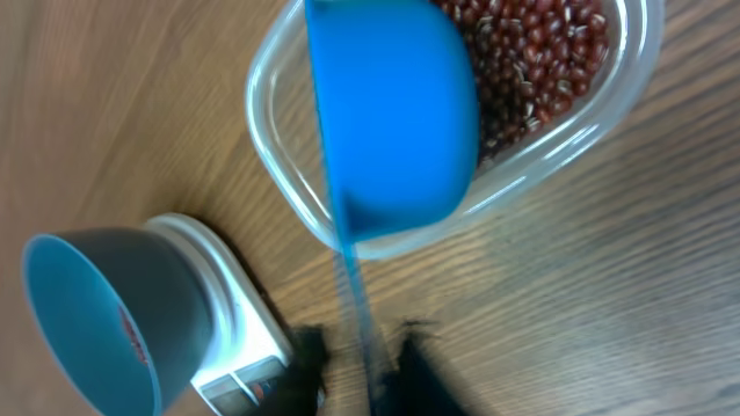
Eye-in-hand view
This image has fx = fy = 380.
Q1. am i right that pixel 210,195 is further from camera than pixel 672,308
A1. Yes.

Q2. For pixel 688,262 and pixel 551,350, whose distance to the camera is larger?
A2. Pixel 551,350.

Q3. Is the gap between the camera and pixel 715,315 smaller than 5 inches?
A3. No.

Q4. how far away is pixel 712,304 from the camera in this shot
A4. 7 inches.

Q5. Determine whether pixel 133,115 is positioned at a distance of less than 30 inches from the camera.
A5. Yes.

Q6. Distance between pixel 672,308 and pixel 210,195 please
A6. 13 inches.

